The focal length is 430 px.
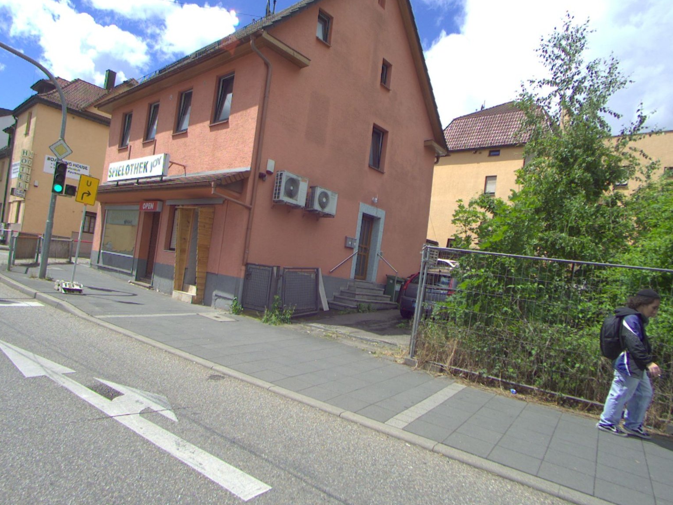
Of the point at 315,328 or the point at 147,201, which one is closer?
the point at 315,328

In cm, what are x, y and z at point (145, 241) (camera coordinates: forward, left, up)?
(1419, 641, 35)

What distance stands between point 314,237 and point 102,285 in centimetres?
647

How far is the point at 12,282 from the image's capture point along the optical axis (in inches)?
396

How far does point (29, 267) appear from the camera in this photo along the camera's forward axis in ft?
46.2

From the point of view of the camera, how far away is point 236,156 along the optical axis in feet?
36.2

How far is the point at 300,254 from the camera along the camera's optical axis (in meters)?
12.0

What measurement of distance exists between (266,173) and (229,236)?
180cm

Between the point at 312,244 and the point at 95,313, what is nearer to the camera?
the point at 95,313

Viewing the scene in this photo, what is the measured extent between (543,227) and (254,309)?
21.0 ft

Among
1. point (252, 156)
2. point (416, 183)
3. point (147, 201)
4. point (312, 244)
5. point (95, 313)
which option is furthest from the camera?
point (416, 183)

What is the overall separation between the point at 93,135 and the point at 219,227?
21.2m

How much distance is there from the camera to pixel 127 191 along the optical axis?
13.4m

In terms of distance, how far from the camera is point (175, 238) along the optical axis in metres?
13.0

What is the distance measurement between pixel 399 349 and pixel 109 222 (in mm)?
13122

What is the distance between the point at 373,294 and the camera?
1404 cm

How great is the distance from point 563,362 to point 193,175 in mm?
10166

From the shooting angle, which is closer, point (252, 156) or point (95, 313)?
point (95, 313)

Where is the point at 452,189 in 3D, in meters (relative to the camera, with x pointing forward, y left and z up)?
(34.82, -9.10, 4.79)

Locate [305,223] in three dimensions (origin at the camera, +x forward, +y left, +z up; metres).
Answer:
(12.04, 0.90, 0.77)

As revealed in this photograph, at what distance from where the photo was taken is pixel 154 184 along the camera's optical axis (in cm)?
1231

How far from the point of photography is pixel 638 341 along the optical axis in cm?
493

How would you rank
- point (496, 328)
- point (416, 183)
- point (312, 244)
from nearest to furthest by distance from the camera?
point (496, 328) < point (312, 244) < point (416, 183)
